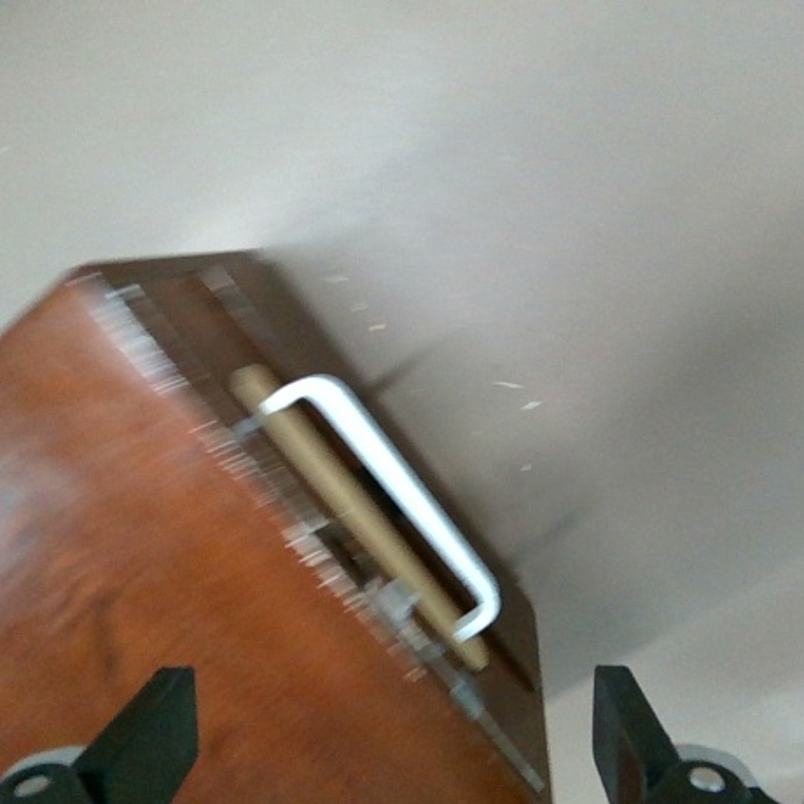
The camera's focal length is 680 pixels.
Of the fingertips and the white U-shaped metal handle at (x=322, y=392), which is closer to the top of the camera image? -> the white U-shaped metal handle at (x=322, y=392)
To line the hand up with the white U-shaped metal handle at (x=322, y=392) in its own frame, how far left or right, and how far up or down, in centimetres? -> left 4.7 cm, up 6.4 cm
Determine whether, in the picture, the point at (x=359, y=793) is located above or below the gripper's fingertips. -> below
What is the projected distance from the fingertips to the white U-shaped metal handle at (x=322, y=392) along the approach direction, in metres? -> 0.174 m
